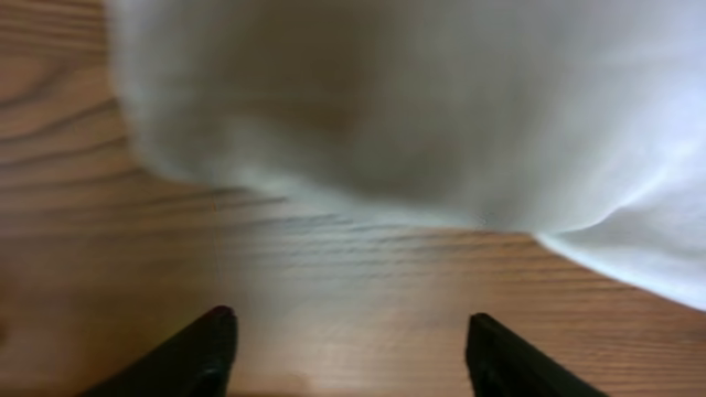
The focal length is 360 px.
Question: Would you say point (398, 349) sits under 0.08 metres away from the camera?
Answer: No

Question: Say the depth of point (222, 159). Answer in meters.
Answer: ~0.134 metres

Question: How far is it from point (109, 314) over to point (318, 111)? Answer in meters.
Answer: ~0.148 metres

Question: Estimate how far from the lens point (100, 323) is. Answer in meters.
Answer: ~0.178 metres

